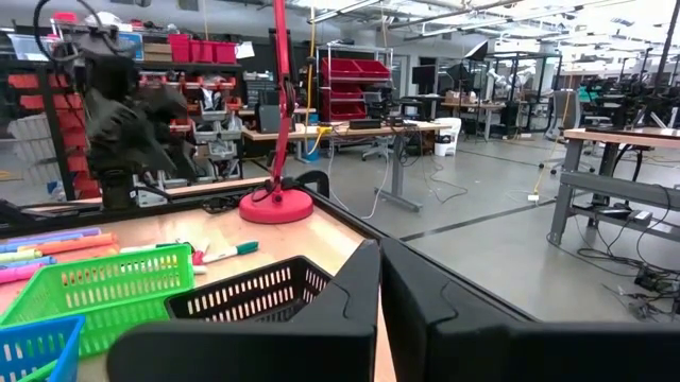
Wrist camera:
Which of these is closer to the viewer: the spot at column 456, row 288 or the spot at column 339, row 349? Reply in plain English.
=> In this photo, of the spot at column 456, row 288 and the spot at column 339, row 349, the one closer to the camera is the spot at column 339, row 349.
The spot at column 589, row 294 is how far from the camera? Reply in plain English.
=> The image puts the spot at column 589, row 294 at a depth of 167 cm.
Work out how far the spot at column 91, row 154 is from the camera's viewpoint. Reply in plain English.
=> The spot at column 91, row 154 appears at a camera distance of 60 cm.
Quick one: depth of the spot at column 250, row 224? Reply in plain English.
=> Seen from the camera, the spot at column 250, row 224 lies at a depth of 63 cm.
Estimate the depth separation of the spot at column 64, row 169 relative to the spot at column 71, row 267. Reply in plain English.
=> Subtracting the depth of the spot at column 71, row 267 from that of the spot at column 64, row 169 gives 174 cm.
